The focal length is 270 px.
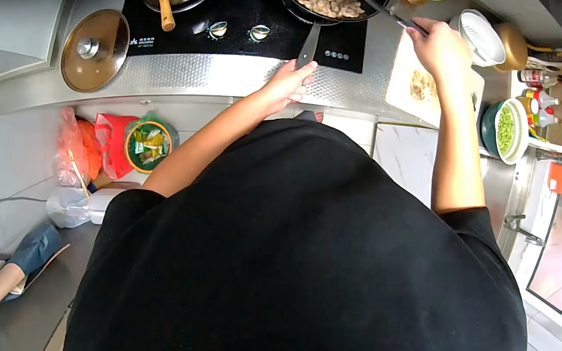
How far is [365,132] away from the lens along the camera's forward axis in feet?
5.58

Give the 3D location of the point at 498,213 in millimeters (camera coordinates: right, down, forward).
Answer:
(1140, 173, 1069)

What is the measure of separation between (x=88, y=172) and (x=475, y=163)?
1.48 m

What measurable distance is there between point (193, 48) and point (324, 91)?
0.38m

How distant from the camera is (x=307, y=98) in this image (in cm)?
71.9

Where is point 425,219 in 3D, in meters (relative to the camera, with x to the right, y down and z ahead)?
(0.151, 0.044, 0.251)

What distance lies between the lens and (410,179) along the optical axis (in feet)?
3.70

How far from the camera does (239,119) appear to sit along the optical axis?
443 mm

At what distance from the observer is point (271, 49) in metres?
0.66

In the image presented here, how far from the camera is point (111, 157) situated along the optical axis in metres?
1.15

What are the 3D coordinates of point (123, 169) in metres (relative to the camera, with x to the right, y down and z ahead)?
(-0.825, -0.051, 1.236)

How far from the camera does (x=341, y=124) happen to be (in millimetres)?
1939

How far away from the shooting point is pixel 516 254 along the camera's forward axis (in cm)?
93.9

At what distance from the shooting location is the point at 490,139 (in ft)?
2.55
